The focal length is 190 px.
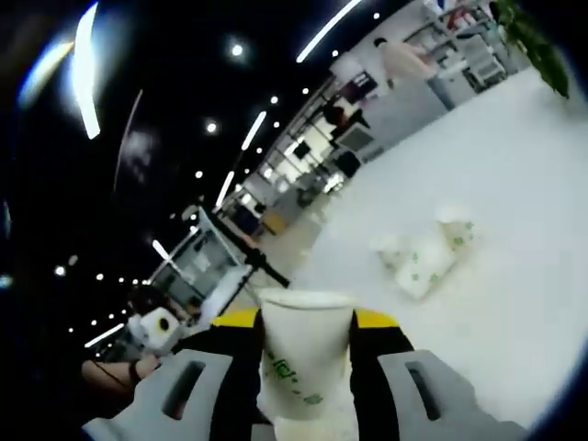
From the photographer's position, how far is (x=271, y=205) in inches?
204.99

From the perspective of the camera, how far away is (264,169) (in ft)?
16.880

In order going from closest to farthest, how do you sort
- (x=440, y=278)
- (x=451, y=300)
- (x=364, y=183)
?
(x=451, y=300)
(x=440, y=278)
(x=364, y=183)

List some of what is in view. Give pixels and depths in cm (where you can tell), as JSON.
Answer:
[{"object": "table", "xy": [514, 184]}, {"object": "held cup", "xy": [302, 354], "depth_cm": 8.5}]

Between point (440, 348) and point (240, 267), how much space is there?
1.869ft

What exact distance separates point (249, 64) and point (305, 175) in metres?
3.255

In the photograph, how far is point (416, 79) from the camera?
0.657 m

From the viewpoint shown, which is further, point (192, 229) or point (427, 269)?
point (192, 229)

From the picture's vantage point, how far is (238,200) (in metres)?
5.195

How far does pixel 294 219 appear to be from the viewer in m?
5.254

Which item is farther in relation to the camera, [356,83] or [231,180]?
[231,180]

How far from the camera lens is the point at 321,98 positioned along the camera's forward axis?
15.330ft

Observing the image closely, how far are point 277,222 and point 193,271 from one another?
2.845 m

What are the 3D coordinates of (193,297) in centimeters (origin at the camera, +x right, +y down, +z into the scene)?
(-317.0, 210.7, 464.4)

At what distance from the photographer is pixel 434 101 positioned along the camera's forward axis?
0.672 m

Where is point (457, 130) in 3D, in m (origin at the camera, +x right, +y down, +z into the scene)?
(0.554, -0.340, 0.482)

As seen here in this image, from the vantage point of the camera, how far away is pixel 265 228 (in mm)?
5371

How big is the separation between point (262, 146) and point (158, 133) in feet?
17.225
